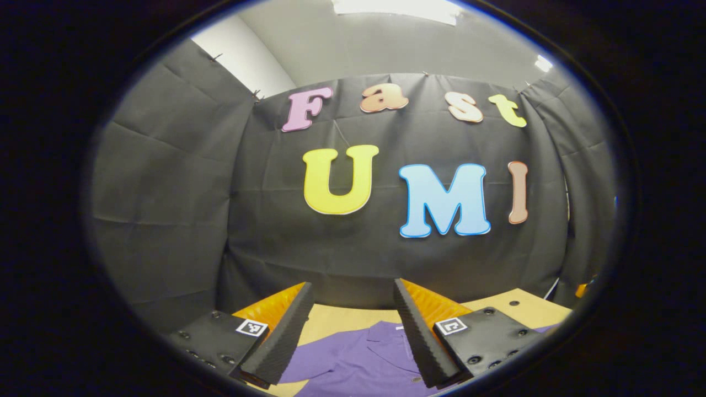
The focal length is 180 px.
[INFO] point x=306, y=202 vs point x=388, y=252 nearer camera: point x=388, y=252
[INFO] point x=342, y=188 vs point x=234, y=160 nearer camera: point x=342, y=188
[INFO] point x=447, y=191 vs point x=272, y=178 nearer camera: point x=447, y=191
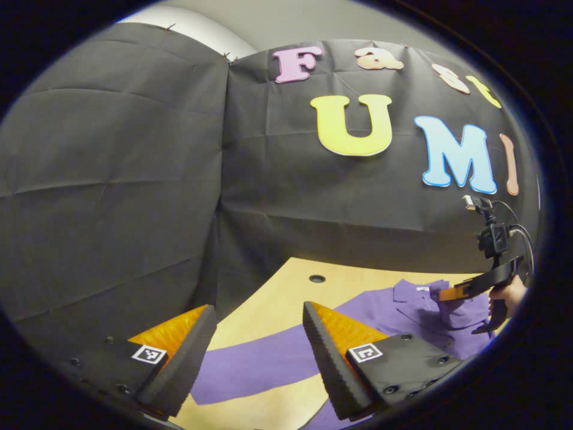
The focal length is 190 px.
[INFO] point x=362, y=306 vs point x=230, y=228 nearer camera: point x=362, y=306
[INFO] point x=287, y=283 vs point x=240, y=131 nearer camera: point x=287, y=283
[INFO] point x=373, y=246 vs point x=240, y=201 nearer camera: point x=373, y=246
